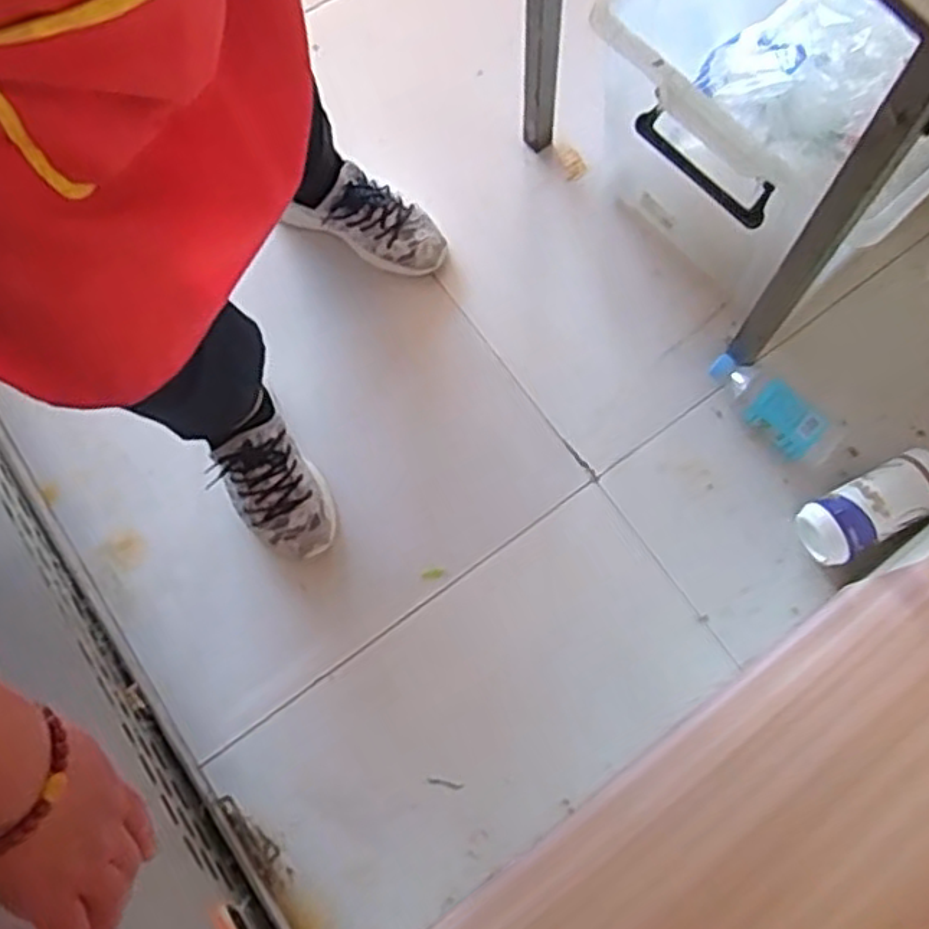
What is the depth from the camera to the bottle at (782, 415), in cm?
104.2
